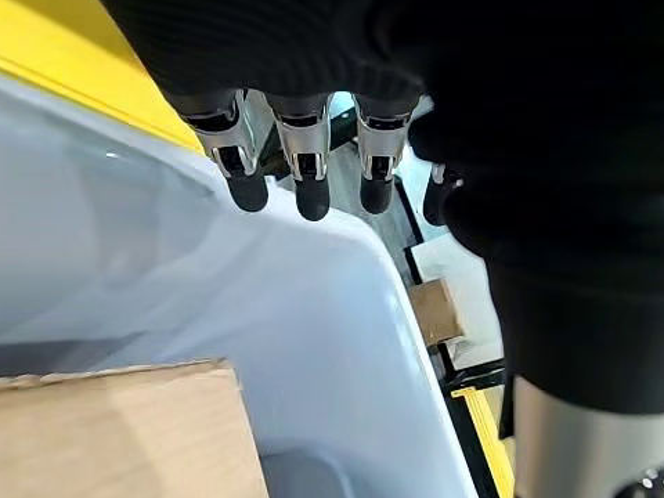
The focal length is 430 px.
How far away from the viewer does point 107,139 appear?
0.476 feet

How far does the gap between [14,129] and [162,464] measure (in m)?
0.146

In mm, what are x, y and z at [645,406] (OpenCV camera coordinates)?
(41, 20, 54)

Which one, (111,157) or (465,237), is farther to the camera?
(111,157)

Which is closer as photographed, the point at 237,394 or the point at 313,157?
the point at 313,157

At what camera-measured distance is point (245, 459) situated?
0.234 m

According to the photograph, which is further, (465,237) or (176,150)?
(176,150)

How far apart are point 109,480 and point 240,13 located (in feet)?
0.580

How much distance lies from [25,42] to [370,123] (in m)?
0.128

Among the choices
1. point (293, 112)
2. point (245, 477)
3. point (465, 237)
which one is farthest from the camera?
point (245, 477)

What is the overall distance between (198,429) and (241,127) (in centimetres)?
15.7

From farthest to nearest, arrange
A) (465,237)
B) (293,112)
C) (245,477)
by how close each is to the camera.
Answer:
(245,477) > (293,112) > (465,237)

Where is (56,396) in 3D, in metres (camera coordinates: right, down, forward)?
(-0.108, 0.058, 0.165)

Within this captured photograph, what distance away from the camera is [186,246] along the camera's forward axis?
20.2 cm

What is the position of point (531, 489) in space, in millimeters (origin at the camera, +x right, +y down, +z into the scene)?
(34, 40, 68)

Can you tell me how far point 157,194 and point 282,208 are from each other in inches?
2.46

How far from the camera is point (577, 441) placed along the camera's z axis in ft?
0.195

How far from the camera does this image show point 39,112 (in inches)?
5.14

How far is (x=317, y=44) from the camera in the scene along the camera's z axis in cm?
7.4

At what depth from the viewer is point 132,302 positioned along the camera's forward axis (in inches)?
8.67

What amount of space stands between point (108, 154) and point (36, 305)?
3.53 inches

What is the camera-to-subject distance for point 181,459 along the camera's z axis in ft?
0.655

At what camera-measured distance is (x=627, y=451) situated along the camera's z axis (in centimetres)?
5.7
